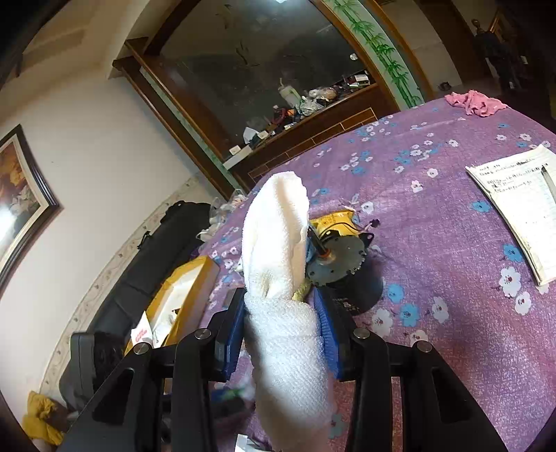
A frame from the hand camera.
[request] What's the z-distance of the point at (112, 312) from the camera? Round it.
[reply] 95 centimetres.
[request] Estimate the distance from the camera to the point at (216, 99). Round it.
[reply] Depth: 140 centimetres.
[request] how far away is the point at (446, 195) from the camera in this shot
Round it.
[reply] 18 centimetres from the camera.
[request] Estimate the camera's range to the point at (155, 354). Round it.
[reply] Approximately 7 centimetres.
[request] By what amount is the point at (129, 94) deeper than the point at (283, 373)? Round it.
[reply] My estimate is 122 centimetres.
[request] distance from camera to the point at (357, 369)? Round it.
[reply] Maybe 7 centimetres.
